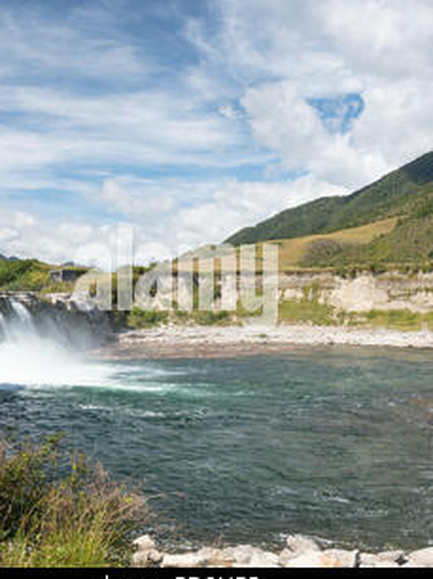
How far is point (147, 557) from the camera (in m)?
5.840
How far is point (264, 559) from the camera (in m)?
5.883
